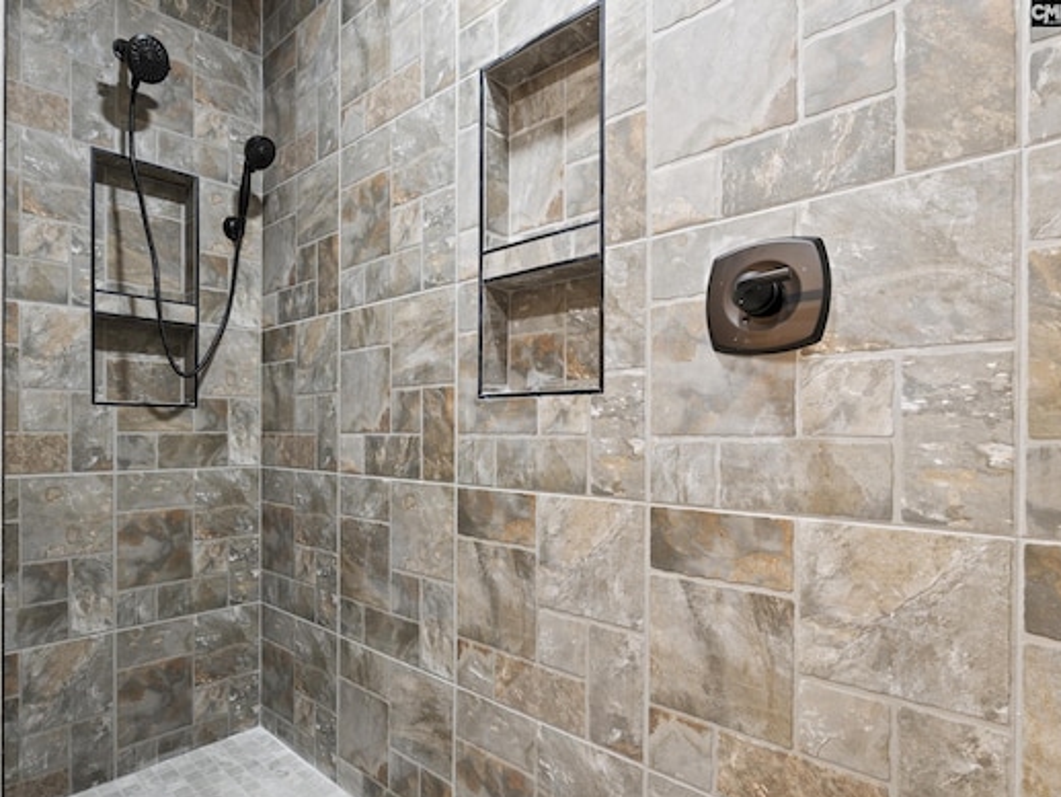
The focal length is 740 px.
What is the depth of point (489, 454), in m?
1.16
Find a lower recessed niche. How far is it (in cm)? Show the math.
Location: (542, 331)
Opposite edges: (491, 395), (598, 259)
Size in the image = sqrt((598 - 491)**2 + (395 - 259)**2) = 173 px
Physical size ~ 26.8 cm
Depth = focal length * physical size / size in the image = 740 * 26.8 / 173 = 114.6 cm
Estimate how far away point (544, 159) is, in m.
1.14
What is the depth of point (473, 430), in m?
1.18
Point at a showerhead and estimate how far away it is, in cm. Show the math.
Location: (251, 165)
Opposite edges: (232, 241), (261, 134)
Size in the image = sqrt((261 - 232)**2 + (241 - 134)**2) = 111 px
Physical size ~ 23.7 cm
Depth = focal length * physical size / size in the image = 740 * 23.7 / 111 = 158.0 cm
